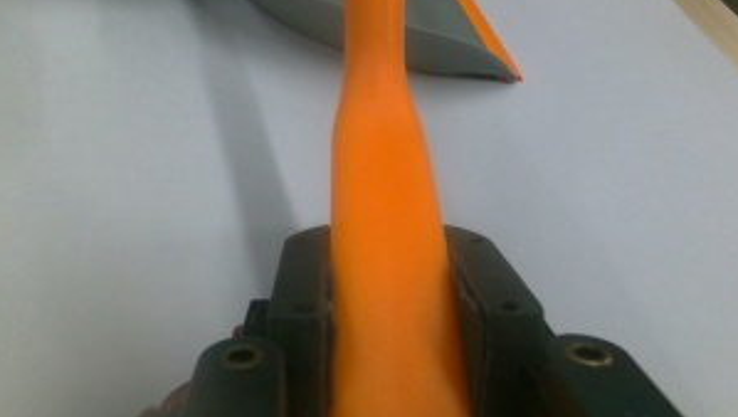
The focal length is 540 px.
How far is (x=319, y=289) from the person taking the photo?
8.2cm

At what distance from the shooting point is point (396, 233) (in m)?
0.090

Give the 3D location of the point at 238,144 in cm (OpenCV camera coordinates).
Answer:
(-4.9, -2.4, 20.0)

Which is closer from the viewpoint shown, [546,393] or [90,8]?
[546,393]

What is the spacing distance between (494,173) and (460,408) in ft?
0.518

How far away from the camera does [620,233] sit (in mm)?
219

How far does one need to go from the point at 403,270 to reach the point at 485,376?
0.069 feet

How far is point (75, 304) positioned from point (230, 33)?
145mm

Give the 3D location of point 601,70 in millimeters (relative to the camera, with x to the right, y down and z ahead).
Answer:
(123, -73, 297)

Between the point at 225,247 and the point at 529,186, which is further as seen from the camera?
the point at 529,186

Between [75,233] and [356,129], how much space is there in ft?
0.358

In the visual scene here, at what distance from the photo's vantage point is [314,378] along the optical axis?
0.075 metres

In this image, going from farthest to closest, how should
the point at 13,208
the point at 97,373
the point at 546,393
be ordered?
the point at 13,208, the point at 97,373, the point at 546,393

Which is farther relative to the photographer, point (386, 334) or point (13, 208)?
point (13, 208)

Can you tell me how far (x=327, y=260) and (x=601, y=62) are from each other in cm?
26.1

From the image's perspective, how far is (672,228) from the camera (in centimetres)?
22.8

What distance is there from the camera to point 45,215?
161 millimetres

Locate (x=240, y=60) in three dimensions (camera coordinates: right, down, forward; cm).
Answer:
(-5.6, -6.4, 23.2)

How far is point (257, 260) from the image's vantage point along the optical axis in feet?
0.558

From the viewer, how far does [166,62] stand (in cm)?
22.0

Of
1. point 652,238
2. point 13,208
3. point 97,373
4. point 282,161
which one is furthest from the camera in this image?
point 652,238

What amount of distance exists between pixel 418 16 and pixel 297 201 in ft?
0.458

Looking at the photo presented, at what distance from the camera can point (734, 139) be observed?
28.3 centimetres
